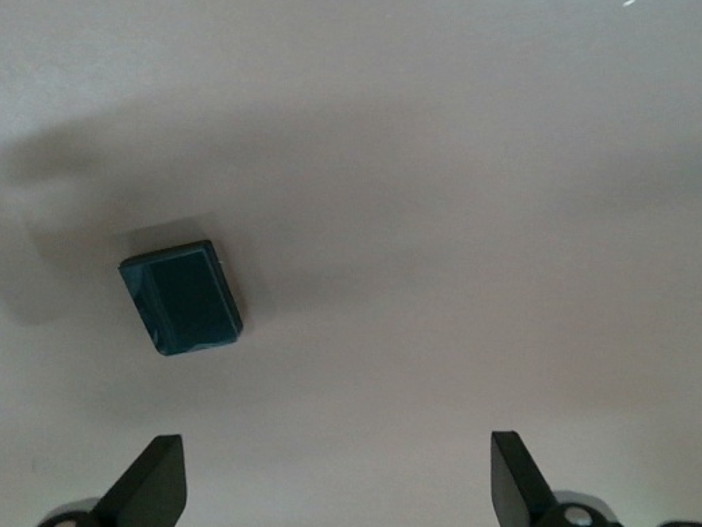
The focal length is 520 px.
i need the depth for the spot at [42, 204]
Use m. 0.394 m.
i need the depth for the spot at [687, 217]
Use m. 0.349 m.
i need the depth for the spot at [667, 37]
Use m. 0.306 m.
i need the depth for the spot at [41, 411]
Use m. 0.477 m.
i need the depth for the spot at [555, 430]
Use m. 0.431 m.
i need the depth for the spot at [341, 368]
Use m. 0.428 m.
